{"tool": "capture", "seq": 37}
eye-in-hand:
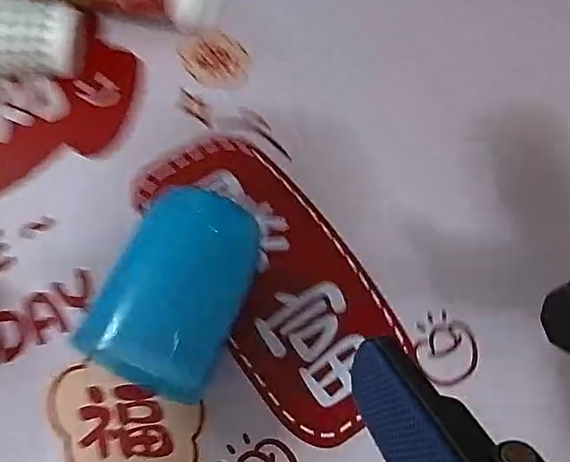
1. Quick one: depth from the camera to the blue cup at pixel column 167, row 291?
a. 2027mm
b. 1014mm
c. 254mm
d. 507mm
c
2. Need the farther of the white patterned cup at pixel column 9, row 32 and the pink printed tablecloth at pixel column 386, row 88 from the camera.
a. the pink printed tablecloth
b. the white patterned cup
a
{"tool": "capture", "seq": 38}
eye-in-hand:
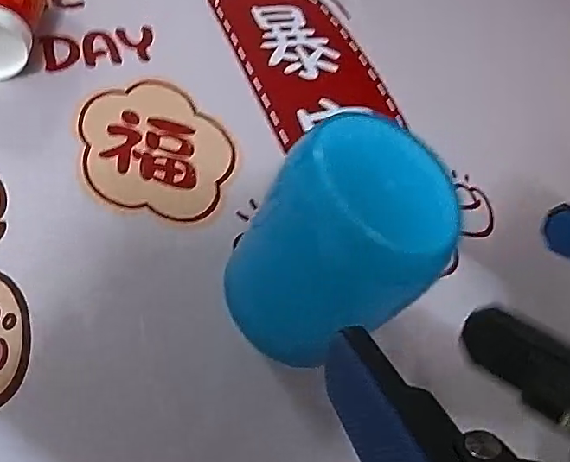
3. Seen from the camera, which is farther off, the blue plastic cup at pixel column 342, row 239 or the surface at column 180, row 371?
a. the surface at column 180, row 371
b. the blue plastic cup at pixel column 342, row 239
a
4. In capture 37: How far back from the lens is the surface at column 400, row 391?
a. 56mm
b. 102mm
b
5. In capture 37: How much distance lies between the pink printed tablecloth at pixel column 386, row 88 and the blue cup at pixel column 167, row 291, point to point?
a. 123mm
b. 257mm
b
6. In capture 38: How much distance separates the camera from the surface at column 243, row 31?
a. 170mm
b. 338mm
b
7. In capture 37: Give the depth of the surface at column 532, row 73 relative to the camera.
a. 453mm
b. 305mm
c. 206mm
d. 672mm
a
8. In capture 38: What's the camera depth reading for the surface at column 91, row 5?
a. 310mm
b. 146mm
a
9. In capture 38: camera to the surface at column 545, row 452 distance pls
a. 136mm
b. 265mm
b
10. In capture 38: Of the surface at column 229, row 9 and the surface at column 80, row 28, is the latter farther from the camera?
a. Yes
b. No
b
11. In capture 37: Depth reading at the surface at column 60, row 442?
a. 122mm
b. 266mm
b
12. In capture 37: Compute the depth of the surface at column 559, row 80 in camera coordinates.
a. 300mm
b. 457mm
b
